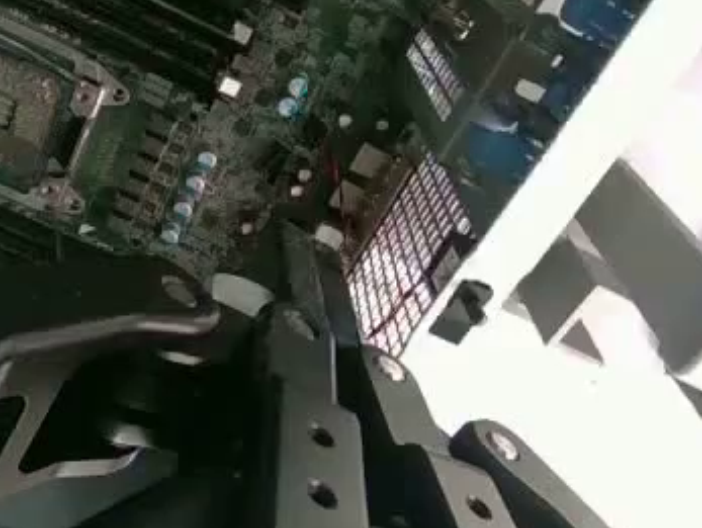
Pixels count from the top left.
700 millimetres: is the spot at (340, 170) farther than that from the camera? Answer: nope
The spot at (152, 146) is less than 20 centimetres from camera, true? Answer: nope
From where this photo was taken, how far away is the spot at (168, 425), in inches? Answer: Its depth is about 4.2 inches.
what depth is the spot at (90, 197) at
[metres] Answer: The depth is 0.353 metres.
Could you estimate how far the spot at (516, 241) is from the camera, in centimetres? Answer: Maybe 20.9 centimetres.
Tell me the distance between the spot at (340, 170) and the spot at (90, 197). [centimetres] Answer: ~11.3 centimetres
